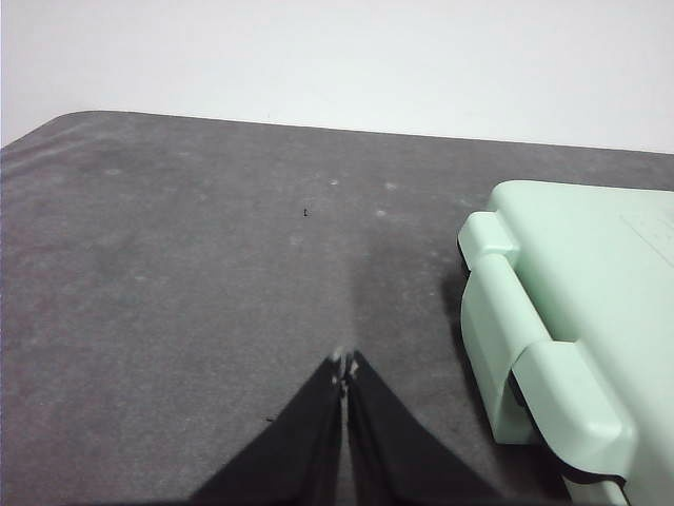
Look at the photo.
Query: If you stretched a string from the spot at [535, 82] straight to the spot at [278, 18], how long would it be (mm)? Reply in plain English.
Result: Straight-line distance, the spot at [535, 82] to the spot at [278, 18]: 361 mm.
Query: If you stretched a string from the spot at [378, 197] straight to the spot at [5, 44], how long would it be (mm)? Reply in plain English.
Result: Straight-line distance, the spot at [378, 197] to the spot at [5, 44]: 539 mm.
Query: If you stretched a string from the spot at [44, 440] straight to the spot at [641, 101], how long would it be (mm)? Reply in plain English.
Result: Straight-line distance, the spot at [44, 440] to the spot at [641, 101]: 795 mm.
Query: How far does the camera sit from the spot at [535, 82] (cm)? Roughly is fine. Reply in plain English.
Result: In camera coordinates, the spot at [535, 82] has a depth of 67 cm.
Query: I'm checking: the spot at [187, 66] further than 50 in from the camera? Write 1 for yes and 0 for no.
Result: 0
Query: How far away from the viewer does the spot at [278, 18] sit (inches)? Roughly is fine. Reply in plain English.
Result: Looking through the camera, the spot at [278, 18] is about 24 in away.
